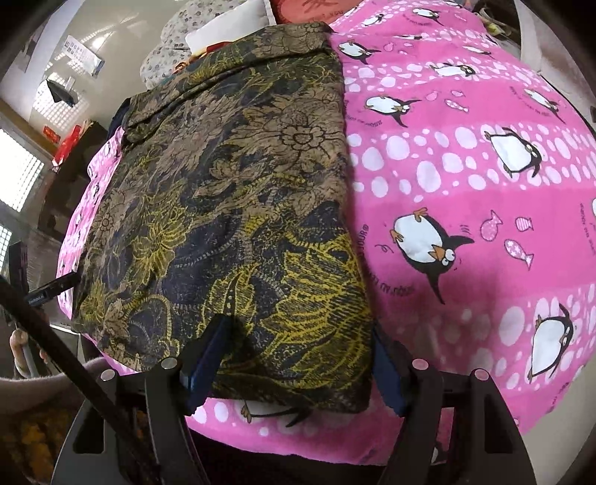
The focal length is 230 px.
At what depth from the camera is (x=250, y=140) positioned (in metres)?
0.163

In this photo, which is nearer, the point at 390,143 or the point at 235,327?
the point at 235,327

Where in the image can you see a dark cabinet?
(78, 163)

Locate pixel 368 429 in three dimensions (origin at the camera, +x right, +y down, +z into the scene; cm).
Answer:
(4.0, 9.4, 9.3)

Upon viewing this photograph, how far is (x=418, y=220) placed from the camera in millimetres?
125

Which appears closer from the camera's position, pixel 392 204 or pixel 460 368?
pixel 460 368

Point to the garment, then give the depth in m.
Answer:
(238, 194), 0.144 m

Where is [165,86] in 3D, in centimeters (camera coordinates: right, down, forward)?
(-24.1, -31.9, 29.0)

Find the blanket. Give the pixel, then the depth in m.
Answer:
[465, 168], 0.116 m

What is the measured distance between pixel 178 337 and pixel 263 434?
0.254 feet

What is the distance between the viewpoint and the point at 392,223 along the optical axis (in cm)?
13.1

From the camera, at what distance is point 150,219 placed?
0.196m

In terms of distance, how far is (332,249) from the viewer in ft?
0.365

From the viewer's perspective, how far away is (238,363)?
104 millimetres

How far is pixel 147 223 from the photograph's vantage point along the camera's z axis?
198mm

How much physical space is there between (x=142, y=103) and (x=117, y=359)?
48.7cm

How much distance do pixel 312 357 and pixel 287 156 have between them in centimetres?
12.7

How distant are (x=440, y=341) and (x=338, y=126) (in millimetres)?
163

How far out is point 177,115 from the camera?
273mm

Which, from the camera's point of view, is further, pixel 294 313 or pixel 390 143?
pixel 390 143
